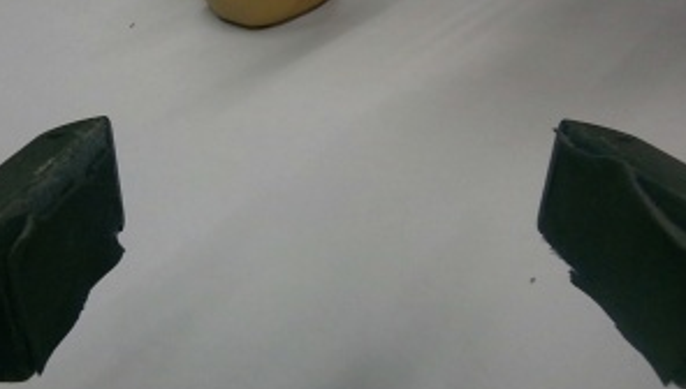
The range from the camera to the point at x=643, y=177 is seventy-nine millimetres.
The depth of the point at x=411, y=218 is one hundred eighty-three millimetres.
The difference in camera distance, the point at x=223, y=79 minus the point at x=8, y=197, is one hundred seventy-six millimetres.
